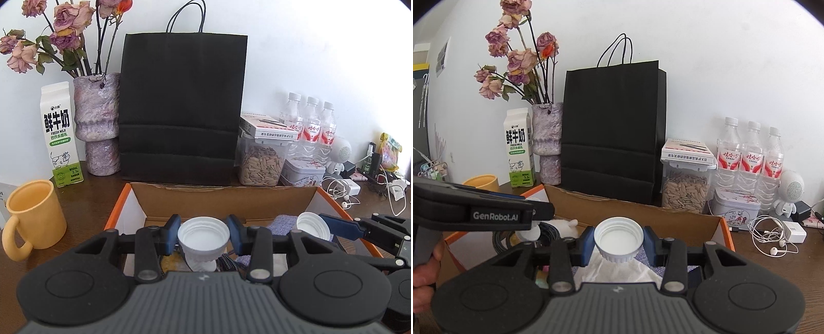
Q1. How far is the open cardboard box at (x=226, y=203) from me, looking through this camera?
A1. 0.298 meters

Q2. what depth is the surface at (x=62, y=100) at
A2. 0.295 meters

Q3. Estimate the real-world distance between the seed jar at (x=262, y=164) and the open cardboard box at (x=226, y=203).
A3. 0.161 meters

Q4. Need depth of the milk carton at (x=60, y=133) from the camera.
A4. 0.317 meters

